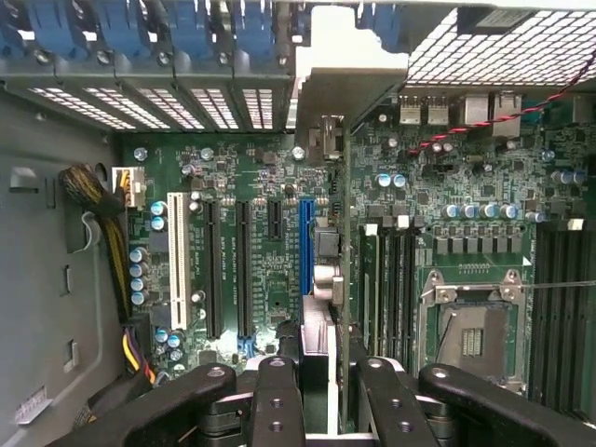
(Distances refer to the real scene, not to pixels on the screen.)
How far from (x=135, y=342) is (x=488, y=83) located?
0.247 metres

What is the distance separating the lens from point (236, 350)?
0.243 meters

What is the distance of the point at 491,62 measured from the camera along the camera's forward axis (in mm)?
171

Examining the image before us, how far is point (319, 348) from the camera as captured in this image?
0.120 metres

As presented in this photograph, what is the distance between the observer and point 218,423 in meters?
0.094

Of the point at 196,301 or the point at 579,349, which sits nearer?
the point at 196,301

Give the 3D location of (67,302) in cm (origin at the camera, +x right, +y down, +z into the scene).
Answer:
(-11.4, 3.7, 18.1)

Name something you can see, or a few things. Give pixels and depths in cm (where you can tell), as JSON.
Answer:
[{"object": "square metal-framed CPU socket", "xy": [469, 331], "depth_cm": 25.3}, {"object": "motherboard", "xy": [252, 271], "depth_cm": 24.1}, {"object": "gpu", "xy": [327, 233]}]

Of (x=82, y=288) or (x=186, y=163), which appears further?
(x=186, y=163)

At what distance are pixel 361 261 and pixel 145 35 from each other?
17.6 cm

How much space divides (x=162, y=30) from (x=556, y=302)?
28.7 cm

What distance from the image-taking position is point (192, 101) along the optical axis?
15.9 centimetres

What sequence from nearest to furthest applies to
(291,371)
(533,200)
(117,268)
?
1. (291,371)
2. (117,268)
3. (533,200)

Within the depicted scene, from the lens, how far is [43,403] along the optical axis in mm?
159

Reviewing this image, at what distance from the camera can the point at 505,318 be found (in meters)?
0.252

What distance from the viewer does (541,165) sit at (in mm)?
248

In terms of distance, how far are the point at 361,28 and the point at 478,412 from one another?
0.116 meters

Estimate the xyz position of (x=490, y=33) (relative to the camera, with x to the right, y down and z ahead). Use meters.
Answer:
(0.061, -0.061, 0.115)
